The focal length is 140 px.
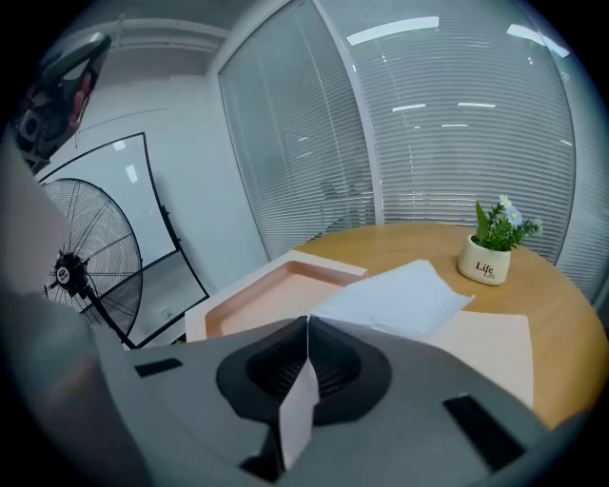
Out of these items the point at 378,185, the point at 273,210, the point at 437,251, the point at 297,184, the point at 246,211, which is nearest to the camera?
the point at 437,251

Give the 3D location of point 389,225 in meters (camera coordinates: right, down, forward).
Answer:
(0.382, -0.075, 0.603)

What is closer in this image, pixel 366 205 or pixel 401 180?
pixel 401 180

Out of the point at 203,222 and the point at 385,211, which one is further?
the point at 203,222

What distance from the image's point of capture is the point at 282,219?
1.122 meters

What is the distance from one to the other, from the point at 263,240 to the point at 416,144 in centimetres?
137.4

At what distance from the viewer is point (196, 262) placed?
1.125m

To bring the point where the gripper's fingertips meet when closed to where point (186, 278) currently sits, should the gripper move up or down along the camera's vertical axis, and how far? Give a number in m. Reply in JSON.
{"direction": "down", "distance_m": 0.257}

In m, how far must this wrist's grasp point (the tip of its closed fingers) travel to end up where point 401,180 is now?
0.731

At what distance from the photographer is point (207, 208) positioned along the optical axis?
3.810ft

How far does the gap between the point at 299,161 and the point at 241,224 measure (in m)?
0.917

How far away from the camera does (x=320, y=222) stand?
0.928m

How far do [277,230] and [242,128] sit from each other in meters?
0.924

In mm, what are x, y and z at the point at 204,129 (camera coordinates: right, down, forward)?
(-987, -1088, 995)

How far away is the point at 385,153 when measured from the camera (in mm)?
556

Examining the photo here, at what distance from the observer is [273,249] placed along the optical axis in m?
1.369

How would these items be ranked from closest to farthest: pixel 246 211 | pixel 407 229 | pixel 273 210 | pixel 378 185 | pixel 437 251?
pixel 437 251, pixel 407 229, pixel 378 185, pixel 273 210, pixel 246 211

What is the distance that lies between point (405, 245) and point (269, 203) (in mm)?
1002

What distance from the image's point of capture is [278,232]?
1.217 metres

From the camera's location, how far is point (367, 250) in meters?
0.457

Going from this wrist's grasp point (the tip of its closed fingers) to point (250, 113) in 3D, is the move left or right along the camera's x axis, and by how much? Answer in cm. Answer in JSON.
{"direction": "left", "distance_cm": 41.9}

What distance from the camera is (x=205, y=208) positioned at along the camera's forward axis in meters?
1.143

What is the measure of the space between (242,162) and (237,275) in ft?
3.668

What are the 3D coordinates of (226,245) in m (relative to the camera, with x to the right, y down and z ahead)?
(-0.791, 0.035, 1.323)

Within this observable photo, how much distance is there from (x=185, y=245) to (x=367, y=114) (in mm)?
1585

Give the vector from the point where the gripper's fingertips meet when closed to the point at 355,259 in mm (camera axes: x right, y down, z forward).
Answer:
(159, 0, 325)

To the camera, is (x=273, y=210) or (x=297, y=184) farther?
(x=273, y=210)
